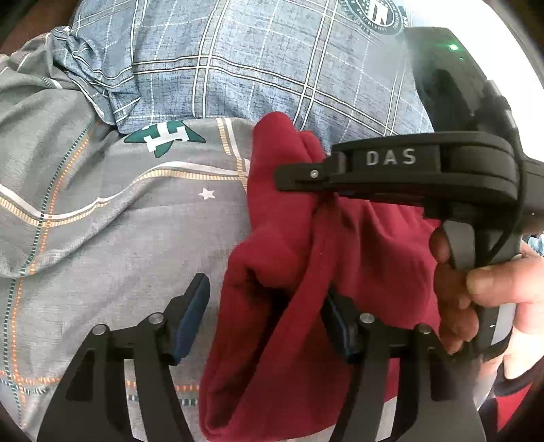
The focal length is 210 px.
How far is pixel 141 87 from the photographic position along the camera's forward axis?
0.213 meters

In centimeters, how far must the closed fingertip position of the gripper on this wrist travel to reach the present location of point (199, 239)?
6.0

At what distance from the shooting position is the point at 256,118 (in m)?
0.261

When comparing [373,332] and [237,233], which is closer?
[373,332]

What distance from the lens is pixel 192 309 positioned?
8.5cm

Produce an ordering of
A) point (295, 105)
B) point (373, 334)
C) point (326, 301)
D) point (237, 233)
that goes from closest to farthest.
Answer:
1. point (373, 334)
2. point (326, 301)
3. point (237, 233)
4. point (295, 105)

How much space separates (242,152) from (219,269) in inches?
6.50

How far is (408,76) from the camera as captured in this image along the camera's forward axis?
0.232 m

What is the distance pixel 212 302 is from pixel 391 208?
21.9cm

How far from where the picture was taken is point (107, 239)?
13.4cm

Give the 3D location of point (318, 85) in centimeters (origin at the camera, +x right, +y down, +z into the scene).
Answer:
(7.9, -19.3, 24.1)

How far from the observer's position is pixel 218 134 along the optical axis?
24.5 cm

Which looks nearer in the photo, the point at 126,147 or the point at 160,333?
the point at 160,333

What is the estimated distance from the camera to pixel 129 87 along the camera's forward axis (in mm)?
197

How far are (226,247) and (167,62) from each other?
10.06 inches

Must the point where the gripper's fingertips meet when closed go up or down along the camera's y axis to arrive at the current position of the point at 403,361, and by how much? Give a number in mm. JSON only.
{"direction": "down", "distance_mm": 20}

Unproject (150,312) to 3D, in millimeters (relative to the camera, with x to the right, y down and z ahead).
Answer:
(-72, 57, 112)

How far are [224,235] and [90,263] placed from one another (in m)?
0.113

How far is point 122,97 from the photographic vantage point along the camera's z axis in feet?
0.684

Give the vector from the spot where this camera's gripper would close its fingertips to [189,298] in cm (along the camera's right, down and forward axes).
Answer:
(-3.3, 0.0, -4.2)

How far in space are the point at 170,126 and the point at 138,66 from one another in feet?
0.383

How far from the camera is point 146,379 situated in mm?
43

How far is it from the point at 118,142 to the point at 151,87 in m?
0.089

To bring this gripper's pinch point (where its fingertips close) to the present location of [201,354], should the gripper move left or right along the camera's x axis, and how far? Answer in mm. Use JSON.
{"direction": "left", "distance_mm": 37}

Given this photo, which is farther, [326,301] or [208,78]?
[208,78]

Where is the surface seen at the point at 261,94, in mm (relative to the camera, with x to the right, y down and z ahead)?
(-1, -170, 240)

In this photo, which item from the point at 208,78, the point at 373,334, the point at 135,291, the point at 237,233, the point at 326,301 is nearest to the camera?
the point at 373,334
